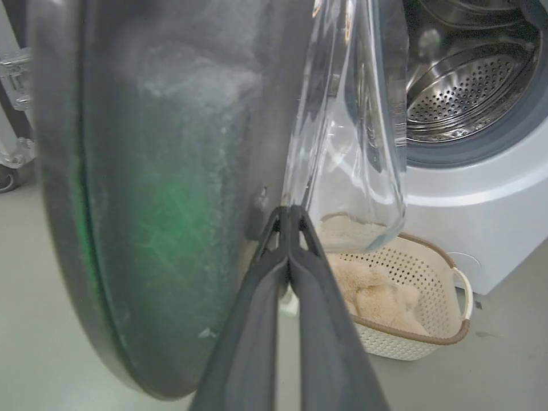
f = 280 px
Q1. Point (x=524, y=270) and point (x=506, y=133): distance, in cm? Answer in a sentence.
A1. It comes to 55.7 cm.

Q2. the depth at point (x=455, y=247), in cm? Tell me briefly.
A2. Depth: 58.7 cm.

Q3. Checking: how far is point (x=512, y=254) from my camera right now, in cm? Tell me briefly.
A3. Estimated at 54.3 cm.

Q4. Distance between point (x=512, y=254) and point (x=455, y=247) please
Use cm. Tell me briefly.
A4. About 11.2 cm, straight-line.

